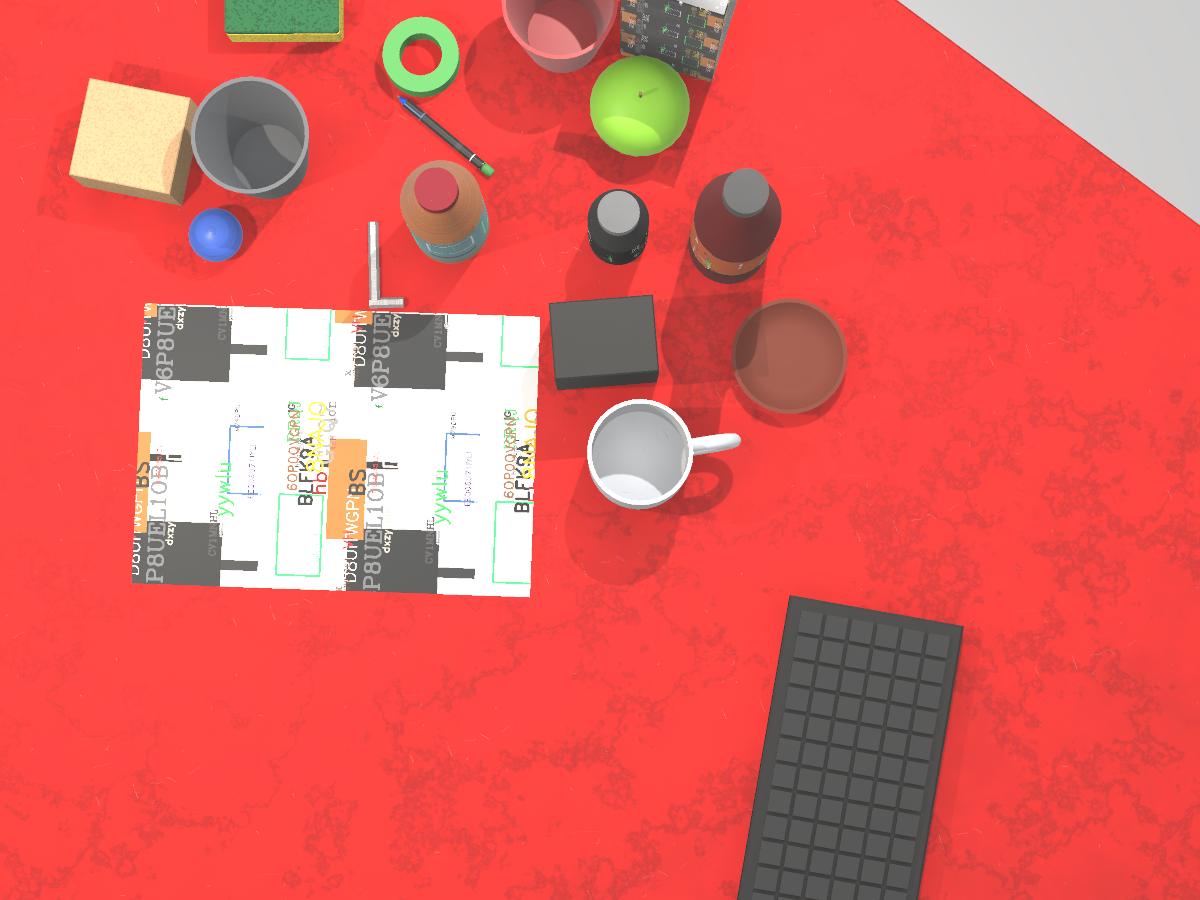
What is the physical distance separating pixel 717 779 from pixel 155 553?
0.451 metres

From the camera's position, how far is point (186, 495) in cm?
177.9

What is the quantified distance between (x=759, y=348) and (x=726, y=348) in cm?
2.5

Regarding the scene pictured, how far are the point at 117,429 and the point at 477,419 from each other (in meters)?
0.270

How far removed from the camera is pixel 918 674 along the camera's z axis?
1.755 meters

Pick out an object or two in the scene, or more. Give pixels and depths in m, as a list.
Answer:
- pen [446, 136]: 1.790 m
- mug [645, 453]: 1.777 m

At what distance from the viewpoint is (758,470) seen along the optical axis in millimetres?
1780

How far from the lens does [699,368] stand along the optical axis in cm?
178.5

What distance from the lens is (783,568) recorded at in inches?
69.87

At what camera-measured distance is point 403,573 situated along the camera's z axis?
1.775 m

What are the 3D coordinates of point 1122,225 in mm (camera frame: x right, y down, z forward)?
(393, -169, 1791)

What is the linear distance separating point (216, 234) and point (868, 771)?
620 mm

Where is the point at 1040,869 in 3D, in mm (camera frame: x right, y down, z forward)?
(325, 310, 1760)

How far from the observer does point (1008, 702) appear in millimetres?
1768

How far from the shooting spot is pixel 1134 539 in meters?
1.775
